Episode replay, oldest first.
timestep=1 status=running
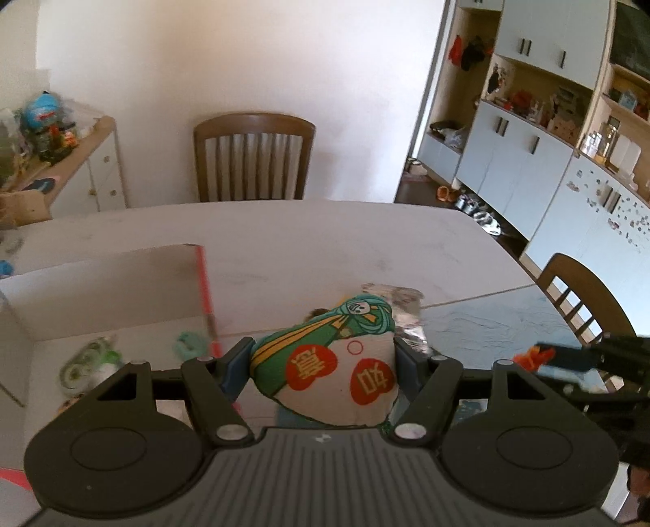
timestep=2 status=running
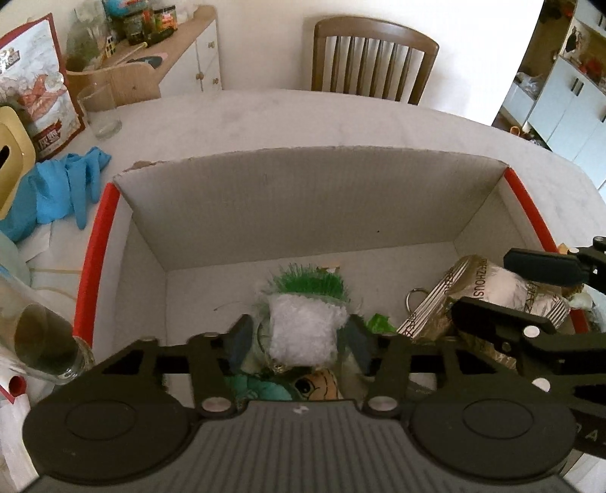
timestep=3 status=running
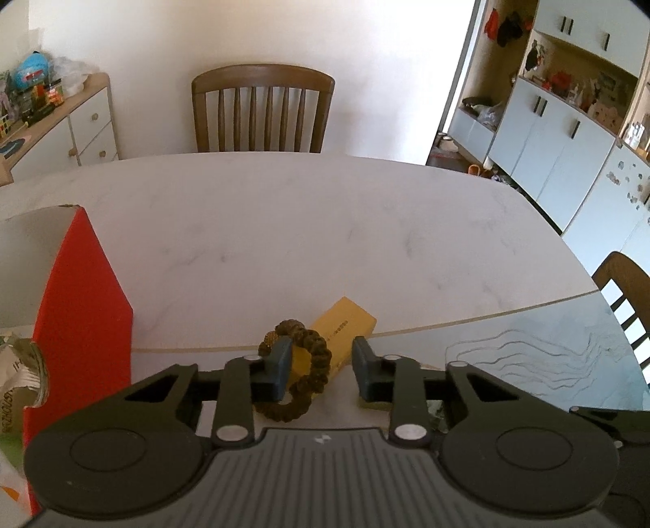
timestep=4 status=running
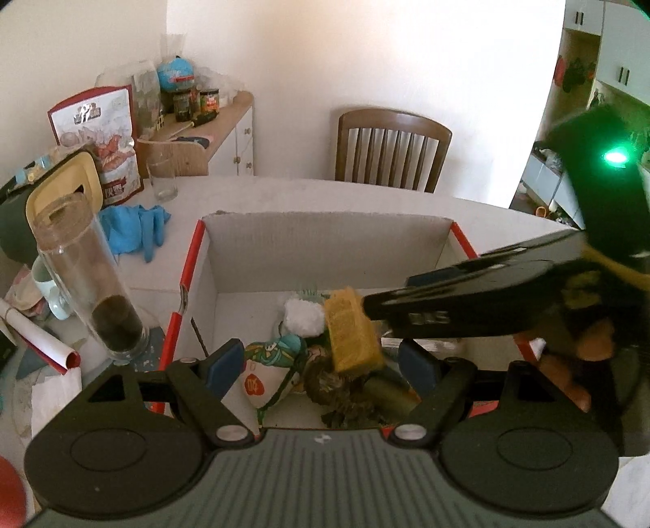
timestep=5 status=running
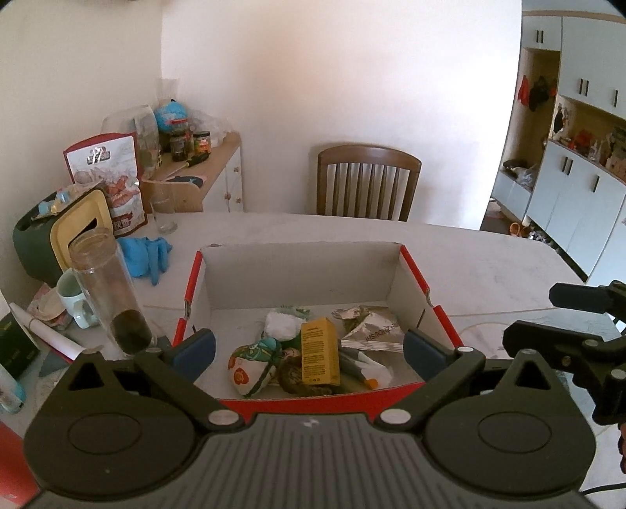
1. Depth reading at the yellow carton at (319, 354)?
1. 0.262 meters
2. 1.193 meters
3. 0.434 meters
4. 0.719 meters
1.
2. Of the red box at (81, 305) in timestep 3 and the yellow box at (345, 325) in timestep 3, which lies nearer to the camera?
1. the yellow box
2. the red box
2.
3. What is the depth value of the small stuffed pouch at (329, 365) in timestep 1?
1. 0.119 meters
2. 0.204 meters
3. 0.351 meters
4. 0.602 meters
1.
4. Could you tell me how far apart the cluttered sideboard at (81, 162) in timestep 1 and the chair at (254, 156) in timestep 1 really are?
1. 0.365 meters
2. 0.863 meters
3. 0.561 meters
3.
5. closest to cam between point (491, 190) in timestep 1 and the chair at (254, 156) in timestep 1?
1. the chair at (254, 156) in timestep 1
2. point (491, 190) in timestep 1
1.
